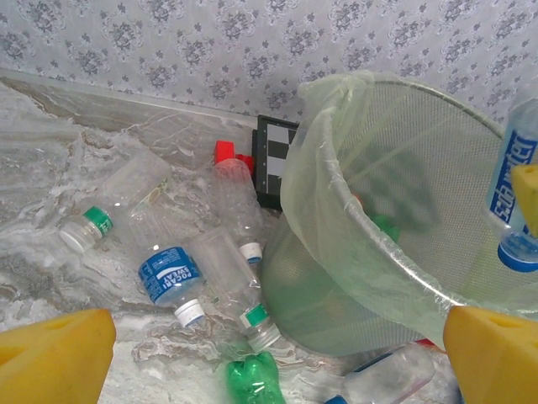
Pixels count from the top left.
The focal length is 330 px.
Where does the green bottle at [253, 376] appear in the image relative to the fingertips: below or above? Below
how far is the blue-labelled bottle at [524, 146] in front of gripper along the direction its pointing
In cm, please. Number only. 12.6
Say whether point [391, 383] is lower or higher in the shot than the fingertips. Lower
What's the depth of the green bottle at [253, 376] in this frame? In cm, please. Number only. 36.7
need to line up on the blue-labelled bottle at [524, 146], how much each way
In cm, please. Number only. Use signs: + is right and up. [+14.9, +1.7]
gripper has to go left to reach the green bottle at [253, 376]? Yes
